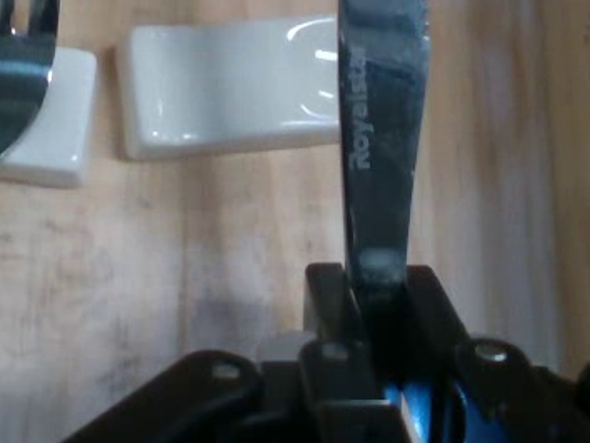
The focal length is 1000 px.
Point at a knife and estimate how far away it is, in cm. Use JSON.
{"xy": [382, 54], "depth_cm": 16.5}
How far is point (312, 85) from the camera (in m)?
0.252
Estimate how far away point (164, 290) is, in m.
0.249
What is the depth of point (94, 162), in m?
0.253
